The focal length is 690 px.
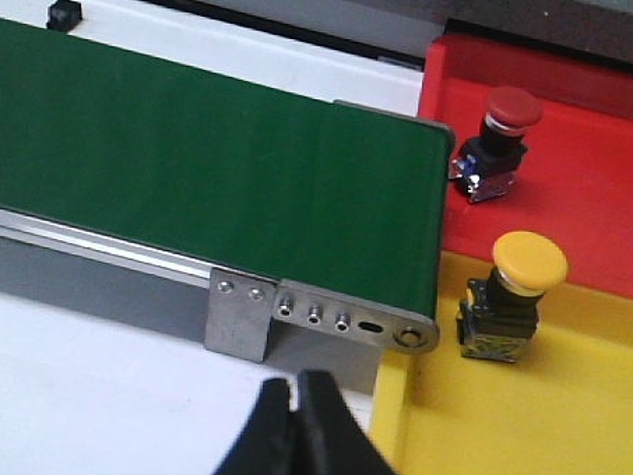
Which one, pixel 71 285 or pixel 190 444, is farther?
pixel 71 285

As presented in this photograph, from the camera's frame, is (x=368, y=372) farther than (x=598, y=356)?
No

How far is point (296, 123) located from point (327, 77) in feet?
0.60

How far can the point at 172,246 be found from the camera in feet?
1.09

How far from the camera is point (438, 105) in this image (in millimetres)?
533

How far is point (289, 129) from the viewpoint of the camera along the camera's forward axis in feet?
1.33

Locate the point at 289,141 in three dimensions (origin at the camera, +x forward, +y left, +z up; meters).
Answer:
(0.399, 0.015, 0.056)

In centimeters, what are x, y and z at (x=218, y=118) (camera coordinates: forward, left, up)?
(40.2, 5.7, 7.0)

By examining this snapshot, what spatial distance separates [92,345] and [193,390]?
6.0cm

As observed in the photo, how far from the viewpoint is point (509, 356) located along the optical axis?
394 millimetres

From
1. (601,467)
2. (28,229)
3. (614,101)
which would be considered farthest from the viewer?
(614,101)

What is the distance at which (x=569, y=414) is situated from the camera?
0.38 m

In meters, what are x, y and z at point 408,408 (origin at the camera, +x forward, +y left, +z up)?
(0.369, -0.049, -0.091)

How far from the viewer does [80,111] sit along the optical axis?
38.7 centimetres

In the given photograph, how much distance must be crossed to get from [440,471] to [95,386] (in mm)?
181

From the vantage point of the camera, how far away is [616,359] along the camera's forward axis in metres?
0.42

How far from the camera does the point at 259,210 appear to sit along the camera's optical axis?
35.8 centimetres

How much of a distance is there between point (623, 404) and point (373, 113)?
22.1 cm

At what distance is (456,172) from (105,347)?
0.883 feet

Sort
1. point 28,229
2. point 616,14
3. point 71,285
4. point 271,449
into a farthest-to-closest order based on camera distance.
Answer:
point 616,14 > point 71,285 > point 28,229 > point 271,449

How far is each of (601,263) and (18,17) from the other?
487mm

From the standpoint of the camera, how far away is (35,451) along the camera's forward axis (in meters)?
0.32

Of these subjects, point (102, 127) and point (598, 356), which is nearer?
point (102, 127)
